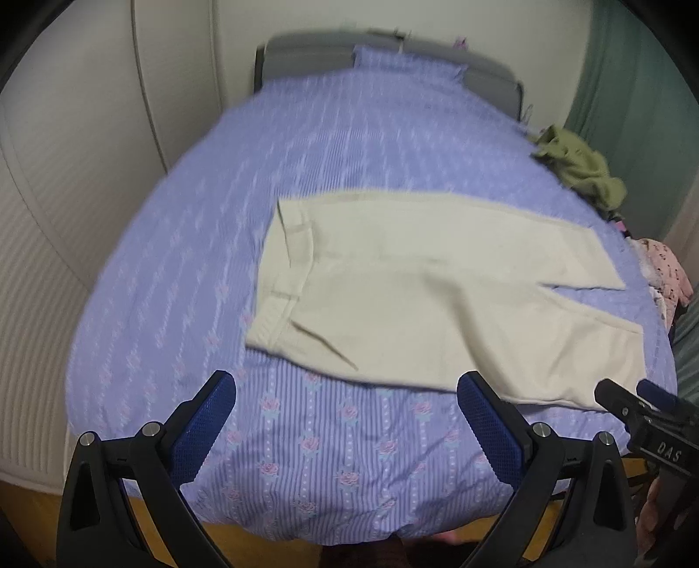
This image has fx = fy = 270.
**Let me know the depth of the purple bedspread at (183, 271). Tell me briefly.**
Close to 42.5 centimetres.

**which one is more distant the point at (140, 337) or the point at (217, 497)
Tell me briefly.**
The point at (140, 337), it's more distant.

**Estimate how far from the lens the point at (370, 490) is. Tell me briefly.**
The camera is 27.2 centimetres from the point at (370, 490).

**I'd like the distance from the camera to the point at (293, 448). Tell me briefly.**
29.4 centimetres or so.

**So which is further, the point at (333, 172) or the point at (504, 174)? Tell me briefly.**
That would be the point at (504, 174).

